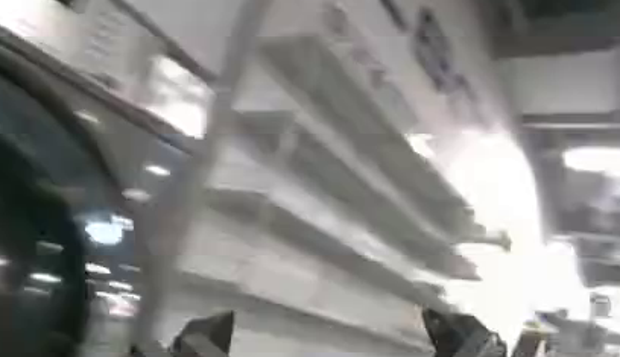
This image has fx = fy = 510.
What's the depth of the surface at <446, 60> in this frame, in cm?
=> 389.7cm.
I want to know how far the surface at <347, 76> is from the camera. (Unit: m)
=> 2.084m.
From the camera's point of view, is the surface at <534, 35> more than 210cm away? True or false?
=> True.
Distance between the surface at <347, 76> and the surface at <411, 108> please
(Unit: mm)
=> 1481mm.
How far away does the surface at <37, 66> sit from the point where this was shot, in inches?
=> 23.1in.
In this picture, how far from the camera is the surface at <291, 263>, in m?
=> 2.369m.
